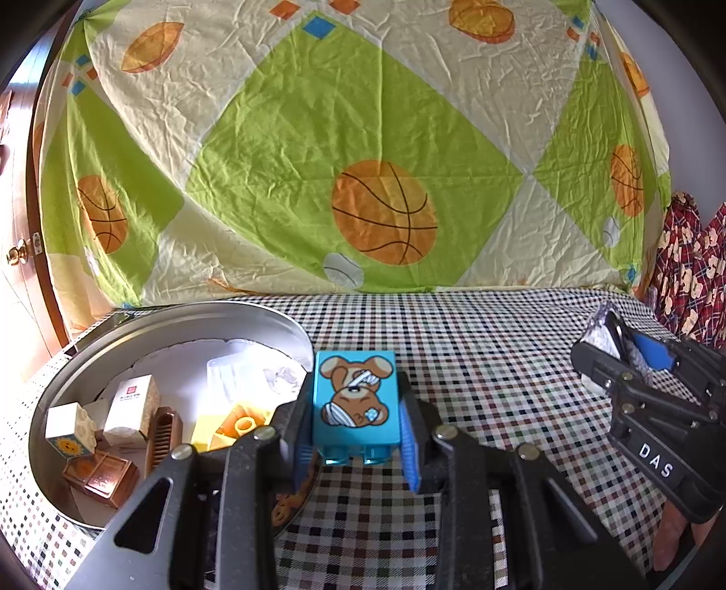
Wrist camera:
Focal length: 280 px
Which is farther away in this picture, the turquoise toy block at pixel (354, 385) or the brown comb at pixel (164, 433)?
The brown comb.
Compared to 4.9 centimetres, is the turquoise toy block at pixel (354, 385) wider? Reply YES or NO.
NO.
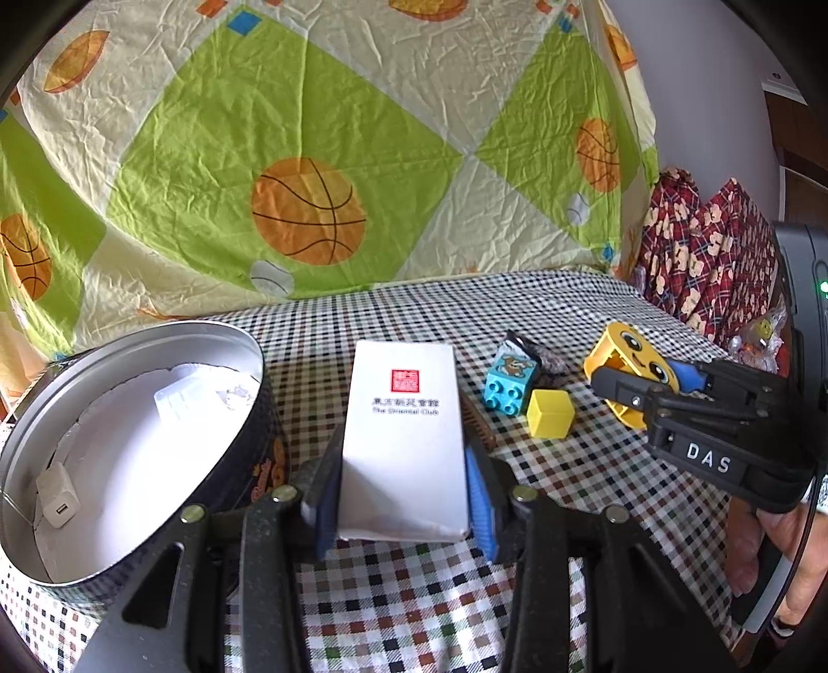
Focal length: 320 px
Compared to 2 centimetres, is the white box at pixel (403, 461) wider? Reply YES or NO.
YES.
